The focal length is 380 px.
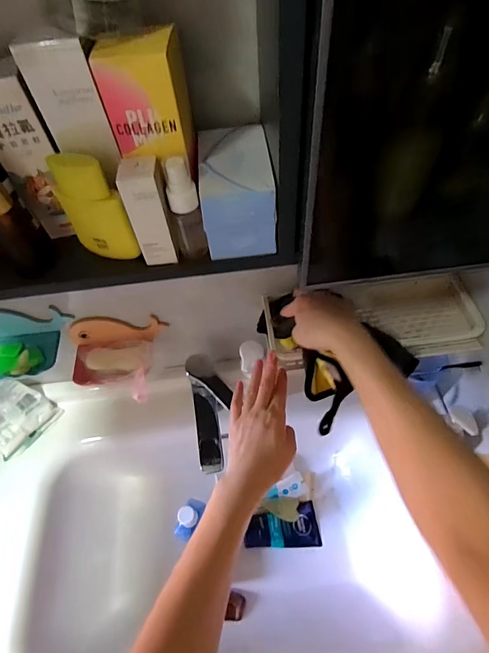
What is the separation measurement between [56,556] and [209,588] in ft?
1.337

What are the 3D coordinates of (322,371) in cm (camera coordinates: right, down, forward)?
(10.0, 5.8, 49.4)

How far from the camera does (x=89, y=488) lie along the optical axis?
0.696m

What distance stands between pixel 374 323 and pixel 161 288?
0.361m

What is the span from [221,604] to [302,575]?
0.366m

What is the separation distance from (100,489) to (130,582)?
0.558ft

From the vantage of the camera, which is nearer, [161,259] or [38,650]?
[161,259]

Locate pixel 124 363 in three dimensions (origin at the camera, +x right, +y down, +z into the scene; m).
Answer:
(-0.191, 0.059, 0.604)

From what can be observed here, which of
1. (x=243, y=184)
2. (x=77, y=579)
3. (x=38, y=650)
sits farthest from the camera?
(x=77, y=579)

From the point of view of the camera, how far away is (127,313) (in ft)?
2.157

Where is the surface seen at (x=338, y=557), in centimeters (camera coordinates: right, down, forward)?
(16.0, 39.6, 65.6)

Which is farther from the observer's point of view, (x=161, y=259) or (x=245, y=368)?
(x=245, y=368)

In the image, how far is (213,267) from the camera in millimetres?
374

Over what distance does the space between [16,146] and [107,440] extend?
57.4 cm

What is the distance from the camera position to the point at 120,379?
1.921 feet

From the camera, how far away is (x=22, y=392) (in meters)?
0.695

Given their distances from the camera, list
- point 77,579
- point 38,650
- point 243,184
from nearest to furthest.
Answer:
point 243,184
point 38,650
point 77,579

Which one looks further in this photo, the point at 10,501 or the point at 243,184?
the point at 10,501

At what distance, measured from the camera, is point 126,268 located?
1.260 ft

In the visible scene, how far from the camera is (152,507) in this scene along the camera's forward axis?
757mm

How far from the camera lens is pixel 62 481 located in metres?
0.665

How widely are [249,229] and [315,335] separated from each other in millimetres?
182

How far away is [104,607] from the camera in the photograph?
63.7cm
